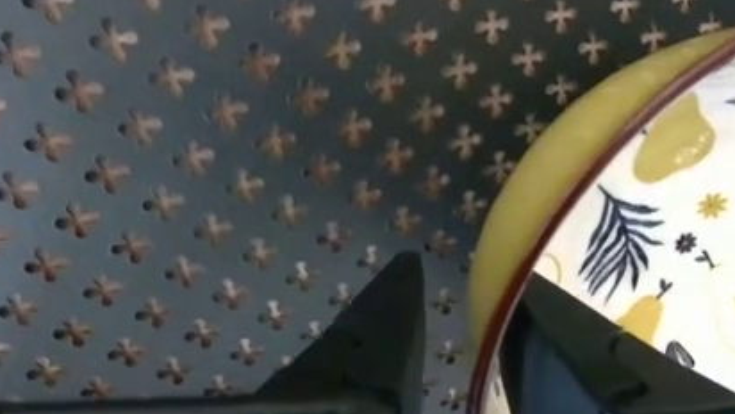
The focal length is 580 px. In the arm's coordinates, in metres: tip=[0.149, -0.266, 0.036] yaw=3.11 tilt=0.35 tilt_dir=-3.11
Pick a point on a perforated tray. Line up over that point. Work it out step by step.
Perforated tray: at (161, 122)
Where the gripper would land: (416, 226)
Offset right in the image ~ -0.052 m
Offset up in the image ~ 0.029 m
Image right, in the arm's axes = (cos(yaw), sin(yaw)) = (cos(3.11), sin(3.11)) = (-1.000, 0.032)
Image up, in the arm's axes = (-sin(yaw), cos(yaw)) = (-0.032, -1.000)
Move = offset right * image right + offset up * image up = -0.052 * (-1.000, 0.032) + 0.029 * (-0.032, -1.000) = (0.051, -0.031) m
Target = tip + move = (0.149, -0.266) + (0.051, -0.031) = (0.200, -0.297) m
Length of the move = sqrt(0.051**2 + (-0.031)**2) = 0.060 m
Lined up before moving (within 0.02 m)? 0.060 >= 0.02, so no
